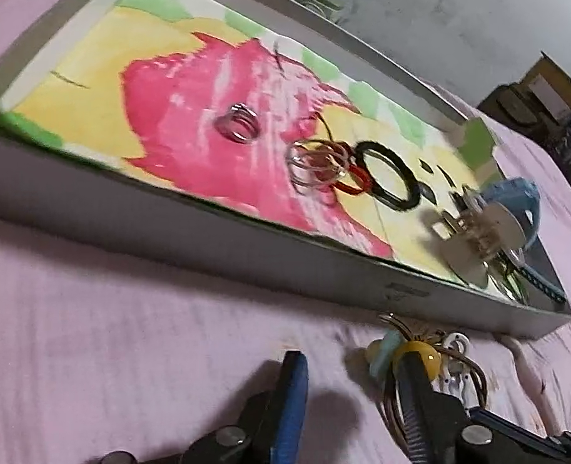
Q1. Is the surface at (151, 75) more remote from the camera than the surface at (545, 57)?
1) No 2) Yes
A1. 1

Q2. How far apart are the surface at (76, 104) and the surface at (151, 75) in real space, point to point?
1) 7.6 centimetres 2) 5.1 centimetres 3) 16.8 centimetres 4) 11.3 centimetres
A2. 2

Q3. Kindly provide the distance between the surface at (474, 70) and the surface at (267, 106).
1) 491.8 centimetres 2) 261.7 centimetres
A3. 2

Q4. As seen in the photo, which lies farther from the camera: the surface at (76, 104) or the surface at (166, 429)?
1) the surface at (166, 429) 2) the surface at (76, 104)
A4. 2

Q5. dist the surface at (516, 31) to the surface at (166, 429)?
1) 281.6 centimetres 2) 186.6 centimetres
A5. 1

